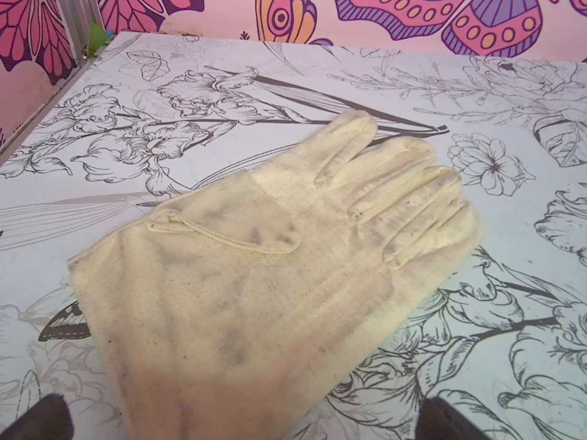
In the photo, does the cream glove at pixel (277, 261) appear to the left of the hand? no
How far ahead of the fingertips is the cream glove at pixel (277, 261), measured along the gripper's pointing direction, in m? About 0.106 metres.
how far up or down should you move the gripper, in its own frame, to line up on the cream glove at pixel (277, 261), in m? 0.024 metres down.
